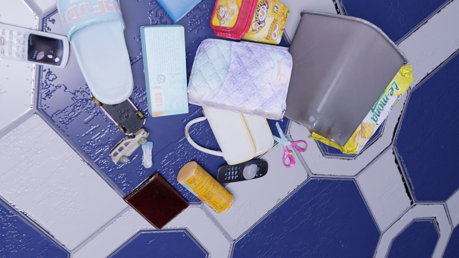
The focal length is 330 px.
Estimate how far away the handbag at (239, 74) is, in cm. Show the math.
Edge pixels: (191, 68), (288, 86)
Physical span across the view ≈ 19.5 cm
Span in the image = √((288 - 191)² + (86 - 68)²) = 99 px
Depth = focal length × physical span / span in the image = 330 × 19.5 / 99 = 65.0 cm
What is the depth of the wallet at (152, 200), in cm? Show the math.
Edge pixels: (139, 183), (174, 218)
Physical span across the view ≈ 11.0 cm
Span in the image = √((174 - 139)² + (218 - 183)²) = 49 px
Depth = focal length × physical span / span in the image = 330 × 11.0 / 49 = 74.1 cm
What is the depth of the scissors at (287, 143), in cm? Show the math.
Edge pixels: (275, 124), (307, 147)
Physical span across the view ≈ 9.9 cm
Span in the image = √((307 - 275)² + (147 - 124)²) = 39 px
Depth = focal length × physical span / span in the image = 330 × 9.9 / 39 = 83.8 cm
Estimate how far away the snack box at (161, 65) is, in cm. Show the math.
Edge pixels: (162, 25), (167, 115)
Physical span across the view ≈ 17.8 cm
Span in the image = √((167 - 162)² + (115 - 25)²) = 90 px
Depth = focal length × physical span / span in the image = 330 × 17.8 / 90 = 65.3 cm
